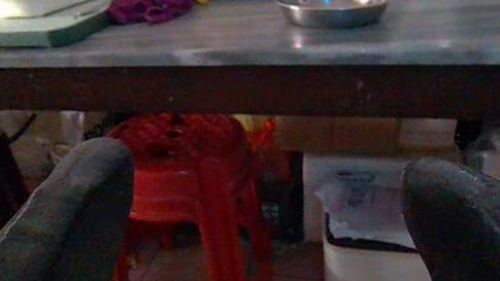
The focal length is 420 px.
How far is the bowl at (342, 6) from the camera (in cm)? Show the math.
True span ≈ 12.9 cm
Edges: (279, 6), (386, 6)
Span in pixels = 386 - 279 = 107 px
Depth = focal length × true span / span in pixels = 420 × 12.9 / 107 = 50.6 cm
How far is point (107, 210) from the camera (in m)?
0.083
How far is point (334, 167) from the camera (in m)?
1.028
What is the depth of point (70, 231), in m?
0.067
